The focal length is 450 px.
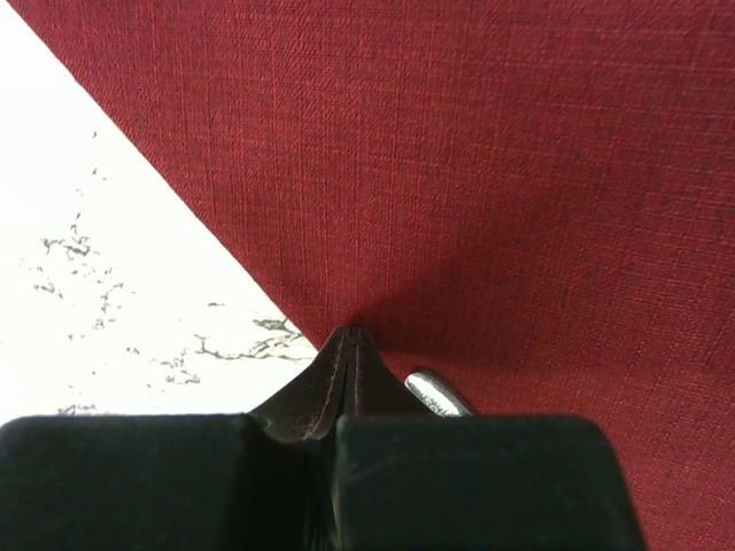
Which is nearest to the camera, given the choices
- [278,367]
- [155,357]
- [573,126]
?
[573,126]

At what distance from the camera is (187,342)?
7.54 inches

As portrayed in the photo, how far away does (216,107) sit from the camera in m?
0.13

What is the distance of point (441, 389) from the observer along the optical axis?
0.14 m

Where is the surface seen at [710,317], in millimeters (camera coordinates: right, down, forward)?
(80, 9, 105)

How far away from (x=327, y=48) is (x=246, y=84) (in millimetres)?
26

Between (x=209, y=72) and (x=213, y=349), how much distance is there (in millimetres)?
109

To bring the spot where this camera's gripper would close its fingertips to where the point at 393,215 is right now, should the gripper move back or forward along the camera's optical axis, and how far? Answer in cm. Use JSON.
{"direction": "back", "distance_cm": 2.6}

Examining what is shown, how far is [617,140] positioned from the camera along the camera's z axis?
0.312 feet

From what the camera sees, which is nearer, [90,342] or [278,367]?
[278,367]

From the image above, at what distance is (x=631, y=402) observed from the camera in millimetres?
123

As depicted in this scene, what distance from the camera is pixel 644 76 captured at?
8.9 centimetres

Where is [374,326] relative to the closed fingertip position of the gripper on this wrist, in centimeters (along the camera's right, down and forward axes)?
(0.7, -0.4, -0.5)

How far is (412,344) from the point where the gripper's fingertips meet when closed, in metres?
0.02

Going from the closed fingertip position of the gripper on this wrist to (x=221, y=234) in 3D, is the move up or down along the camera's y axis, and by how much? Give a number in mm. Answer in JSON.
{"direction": "up", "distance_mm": 34}

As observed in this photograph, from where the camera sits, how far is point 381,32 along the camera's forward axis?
0.10m

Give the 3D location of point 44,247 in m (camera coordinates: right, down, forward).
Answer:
(-0.146, -0.014, 0.199)

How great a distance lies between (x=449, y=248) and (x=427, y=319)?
0.082ft

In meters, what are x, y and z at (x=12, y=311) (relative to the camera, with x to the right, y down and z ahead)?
(-0.192, 0.018, 0.238)

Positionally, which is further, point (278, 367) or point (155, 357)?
point (155, 357)

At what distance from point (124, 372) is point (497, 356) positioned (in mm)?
186

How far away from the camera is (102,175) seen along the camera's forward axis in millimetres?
164

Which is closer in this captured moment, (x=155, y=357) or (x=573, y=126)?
(x=573, y=126)

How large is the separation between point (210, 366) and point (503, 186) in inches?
5.70

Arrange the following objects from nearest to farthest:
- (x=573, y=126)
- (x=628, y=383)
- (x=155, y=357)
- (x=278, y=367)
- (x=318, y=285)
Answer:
(x=573, y=126) < (x=628, y=383) < (x=318, y=285) < (x=278, y=367) < (x=155, y=357)

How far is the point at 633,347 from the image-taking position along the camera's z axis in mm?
115

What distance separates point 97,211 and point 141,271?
28 millimetres
